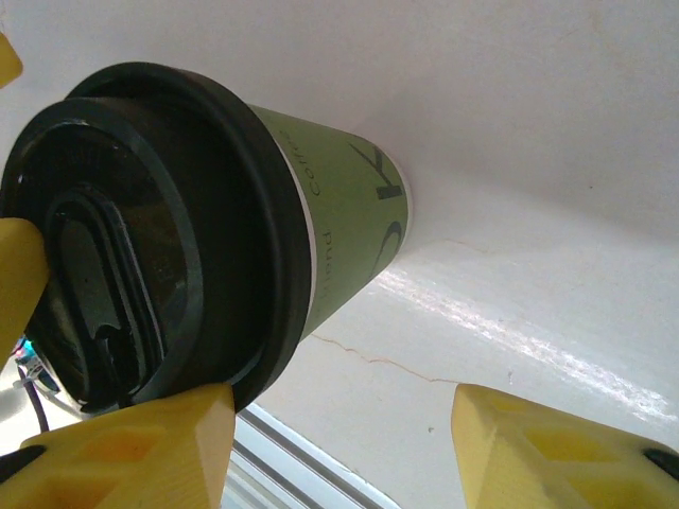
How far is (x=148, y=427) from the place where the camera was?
72mm

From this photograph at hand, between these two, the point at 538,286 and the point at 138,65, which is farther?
the point at 538,286

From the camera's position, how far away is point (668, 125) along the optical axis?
0.431 ft

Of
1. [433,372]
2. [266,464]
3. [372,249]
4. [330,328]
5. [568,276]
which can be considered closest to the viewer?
[372,249]

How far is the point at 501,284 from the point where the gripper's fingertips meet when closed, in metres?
0.101

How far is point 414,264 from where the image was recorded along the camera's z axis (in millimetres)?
185

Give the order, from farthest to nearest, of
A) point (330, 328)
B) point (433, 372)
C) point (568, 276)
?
point (330, 328)
point (433, 372)
point (568, 276)

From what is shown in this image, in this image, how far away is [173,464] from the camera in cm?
6.4

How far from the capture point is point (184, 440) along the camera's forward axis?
0.068 meters

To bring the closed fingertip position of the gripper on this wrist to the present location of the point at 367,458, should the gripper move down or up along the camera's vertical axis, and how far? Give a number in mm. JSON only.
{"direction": "down", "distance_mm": 76}

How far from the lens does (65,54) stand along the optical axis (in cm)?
28.2

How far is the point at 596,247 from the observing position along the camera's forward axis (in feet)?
0.486

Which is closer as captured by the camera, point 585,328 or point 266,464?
point 585,328

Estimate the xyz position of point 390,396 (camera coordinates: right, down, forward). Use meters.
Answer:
(0.026, 0.070, 0.206)

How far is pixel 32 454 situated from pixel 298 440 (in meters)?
0.201

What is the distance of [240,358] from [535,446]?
0.057m

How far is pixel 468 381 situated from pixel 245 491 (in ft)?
0.609

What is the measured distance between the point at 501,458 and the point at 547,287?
0.108 m

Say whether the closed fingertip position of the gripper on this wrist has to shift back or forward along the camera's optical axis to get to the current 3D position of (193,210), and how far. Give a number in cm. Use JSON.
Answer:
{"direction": "back", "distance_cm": 2.2}

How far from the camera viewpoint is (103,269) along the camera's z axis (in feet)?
0.288

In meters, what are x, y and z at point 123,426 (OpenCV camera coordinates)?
(-0.037, 0.030, 0.072)

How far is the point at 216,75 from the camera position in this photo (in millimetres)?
219

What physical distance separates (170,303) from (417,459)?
171 millimetres

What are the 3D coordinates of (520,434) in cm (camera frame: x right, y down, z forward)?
(3.1, 3.0, 6.9)

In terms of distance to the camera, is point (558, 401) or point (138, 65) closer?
point (138, 65)

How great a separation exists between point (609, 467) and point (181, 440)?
65 mm

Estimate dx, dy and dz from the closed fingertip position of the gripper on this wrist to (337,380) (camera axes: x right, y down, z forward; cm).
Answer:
(-0.1, 3.3, 12.7)
